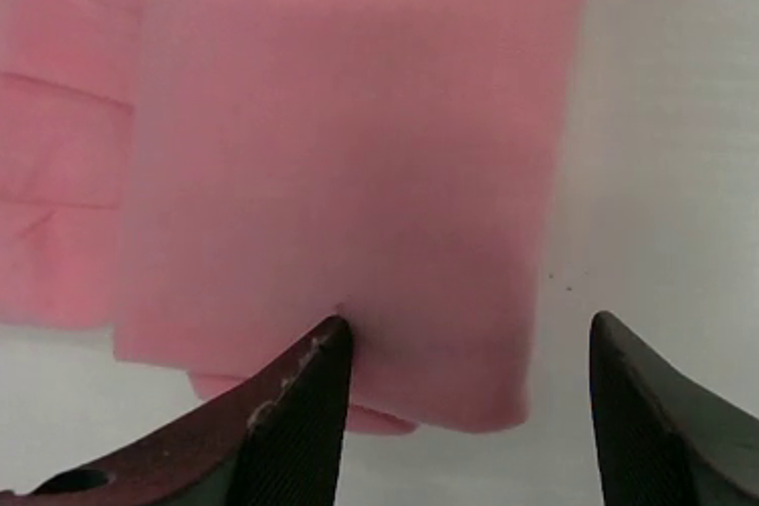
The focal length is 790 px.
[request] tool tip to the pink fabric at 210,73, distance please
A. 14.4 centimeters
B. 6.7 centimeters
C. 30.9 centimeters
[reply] B
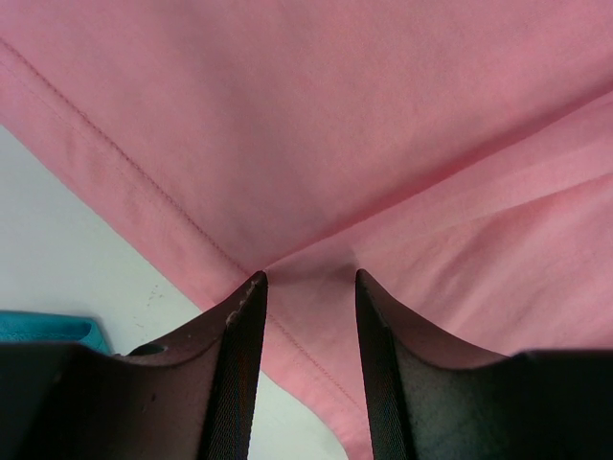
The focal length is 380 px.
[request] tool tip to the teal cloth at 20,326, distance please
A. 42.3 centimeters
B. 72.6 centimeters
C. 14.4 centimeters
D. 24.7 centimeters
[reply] C
